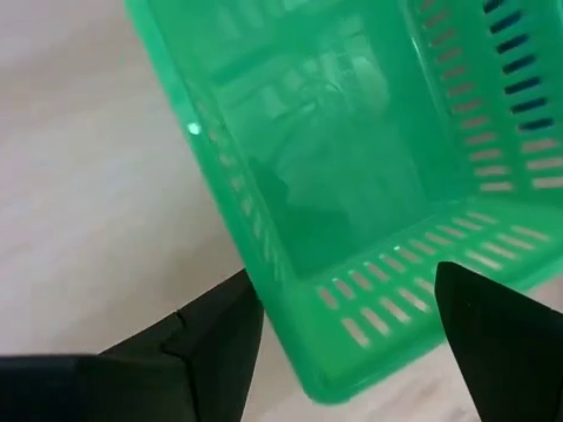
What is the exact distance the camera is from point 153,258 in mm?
154

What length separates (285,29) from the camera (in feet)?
0.488

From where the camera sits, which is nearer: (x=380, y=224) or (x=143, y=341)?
(x=143, y=341)

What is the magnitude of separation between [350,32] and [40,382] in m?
0.153

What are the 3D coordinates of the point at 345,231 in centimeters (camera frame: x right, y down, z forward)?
(2.8, 0.9, 16.0)

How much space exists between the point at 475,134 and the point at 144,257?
0.474ft

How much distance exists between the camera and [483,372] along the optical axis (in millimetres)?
78

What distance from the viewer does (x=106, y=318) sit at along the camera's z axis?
154 millimetres

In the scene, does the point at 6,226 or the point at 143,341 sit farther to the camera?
the point at 6,226

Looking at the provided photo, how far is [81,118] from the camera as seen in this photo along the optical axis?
14.8cm

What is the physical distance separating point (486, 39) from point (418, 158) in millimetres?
52

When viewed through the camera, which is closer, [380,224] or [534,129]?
[534,129]

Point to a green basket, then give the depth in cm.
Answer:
(382, 176), 16.1 cm

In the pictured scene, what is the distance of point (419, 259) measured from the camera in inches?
5.65

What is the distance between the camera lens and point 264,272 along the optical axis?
95 mm

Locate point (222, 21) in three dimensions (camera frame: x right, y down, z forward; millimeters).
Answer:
(-22, -72, 146)

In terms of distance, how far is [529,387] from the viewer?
63 millimetres
